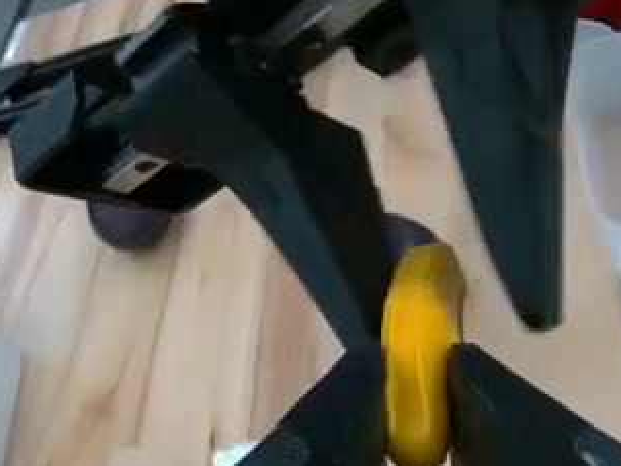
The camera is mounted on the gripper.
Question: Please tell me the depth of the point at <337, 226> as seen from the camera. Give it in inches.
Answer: 5.2 in

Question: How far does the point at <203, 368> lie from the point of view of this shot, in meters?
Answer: 0.424 m

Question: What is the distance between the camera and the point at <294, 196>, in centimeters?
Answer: 13.1 cm

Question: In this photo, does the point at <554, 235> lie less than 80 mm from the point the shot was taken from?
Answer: no

